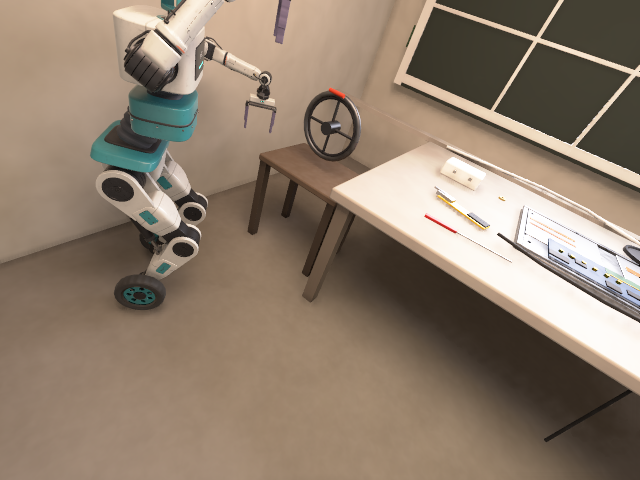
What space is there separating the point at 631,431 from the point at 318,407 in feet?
6.238

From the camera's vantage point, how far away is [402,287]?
83.94 inches

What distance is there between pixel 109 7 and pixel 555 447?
288.3 centimetres

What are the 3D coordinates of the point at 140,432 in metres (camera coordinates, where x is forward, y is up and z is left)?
(1.095, -0.702, 0.654)

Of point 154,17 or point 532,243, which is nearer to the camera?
point 154,17

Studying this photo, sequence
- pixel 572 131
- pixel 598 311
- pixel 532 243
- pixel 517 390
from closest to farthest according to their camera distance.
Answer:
pixel 598 311
pixel 532 243
pixel 517 390
pixel 572 131

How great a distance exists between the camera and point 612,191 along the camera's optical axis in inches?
97.99

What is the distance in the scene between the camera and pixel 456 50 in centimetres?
259.7

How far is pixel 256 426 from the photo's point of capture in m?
1.216

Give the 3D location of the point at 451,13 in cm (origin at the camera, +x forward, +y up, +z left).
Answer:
(252.0, 190.1, -110.3)

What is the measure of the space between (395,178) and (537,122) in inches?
68.38

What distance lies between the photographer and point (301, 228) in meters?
2.316

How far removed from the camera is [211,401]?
123.7 centimetres

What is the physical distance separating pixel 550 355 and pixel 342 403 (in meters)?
1.603

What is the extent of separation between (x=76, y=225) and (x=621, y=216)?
393.9cm

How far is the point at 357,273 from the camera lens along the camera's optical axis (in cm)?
210.6

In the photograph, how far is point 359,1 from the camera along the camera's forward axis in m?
2.428

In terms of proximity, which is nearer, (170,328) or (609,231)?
(170,328)

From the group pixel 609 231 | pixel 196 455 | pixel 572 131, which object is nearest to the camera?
pixel 196 455

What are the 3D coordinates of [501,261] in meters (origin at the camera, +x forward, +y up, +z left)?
(1.280, -0.092, -0.774)

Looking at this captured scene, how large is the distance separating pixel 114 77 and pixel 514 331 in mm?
2797

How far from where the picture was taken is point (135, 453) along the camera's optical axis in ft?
3.435
